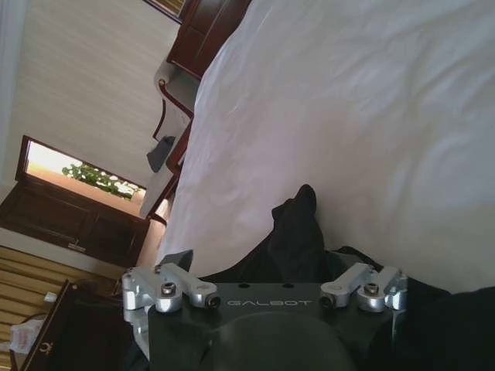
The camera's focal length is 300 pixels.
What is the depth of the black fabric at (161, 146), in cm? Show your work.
Actual size ≈ 42.8 cm
Edge pixels: (150, 166), (168, 136)
Size in pixels = sqrt((168 - 150)^2 + (166 - 136)^2) = 35 px
Depth = focal length * actual size / size in pixels = 300 * 42.8 / 35 = 366.9 cm
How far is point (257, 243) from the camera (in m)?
0.35
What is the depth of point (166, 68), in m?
2.71
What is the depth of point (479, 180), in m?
0.17
